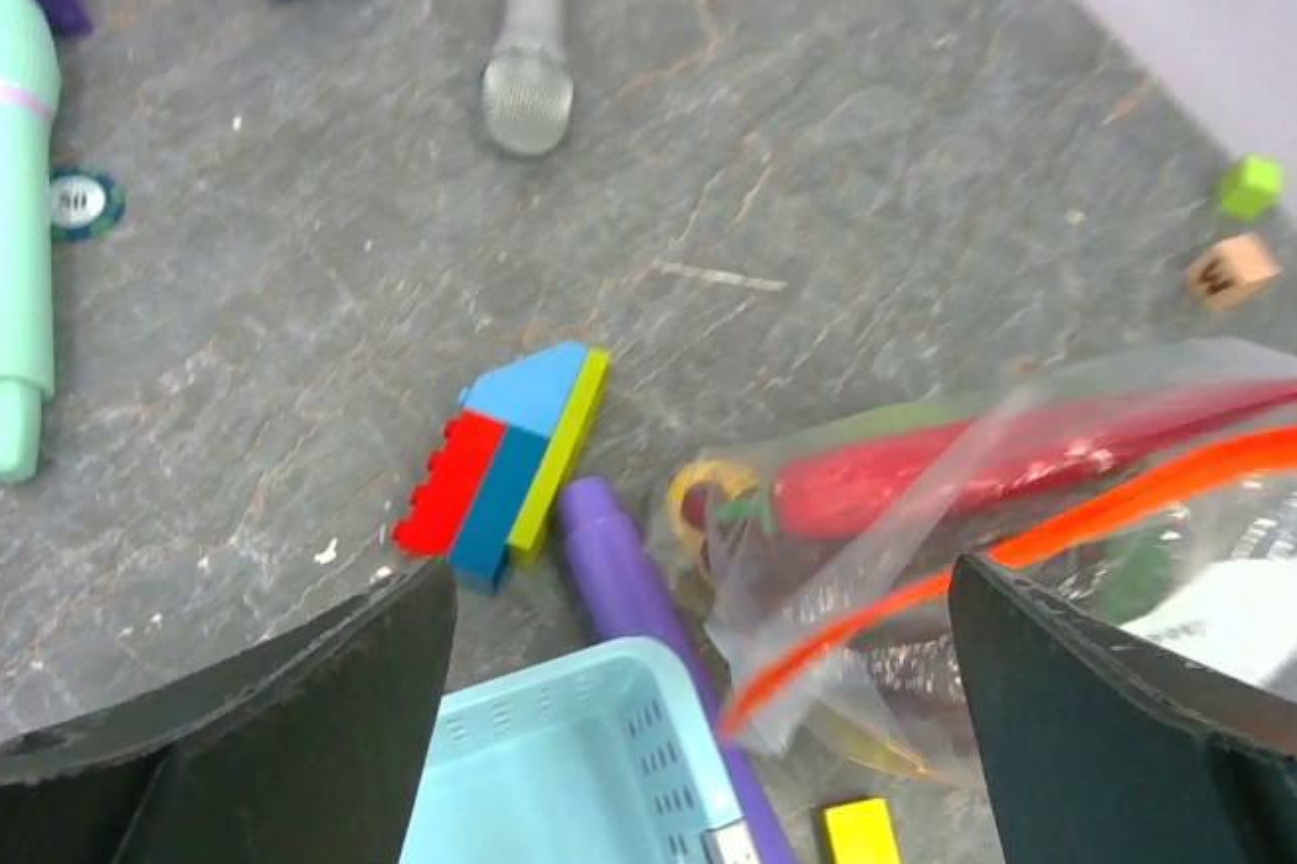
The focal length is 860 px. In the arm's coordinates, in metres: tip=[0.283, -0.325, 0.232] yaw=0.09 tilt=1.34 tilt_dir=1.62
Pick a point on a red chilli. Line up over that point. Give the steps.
Red chilli: pixel (969, 469)
Where the gripper would land: (604, 752)
Gap right in the image ≈ 0.088 m
Gap up in the image ≈ 0.057 m
Image right, in the arm's axes = (cos(yaw), sin(yaw)) = (cos(0.09), sin(0.09)) = (0.996, 0.090)
Image up, in the arm's axes = (-sin(yaw), cos(yaw)) = (-0.090, 0.996)
Move = gap right × image right + gap up × image up = 0.088 × (0.996, 0.090) + 0.057 × (-0.090, 0.996) = (0.083, 0.065) m
Target = tip + move = (0.283, -0.325) + (0.083, 0.065) = (0.366, -0.260) m
Distance to move = √(0.083² + 0.065²) = 0.105 m
Lined up to begin with (within 0.02 m)? 0.105 ≥ 0.02, so no
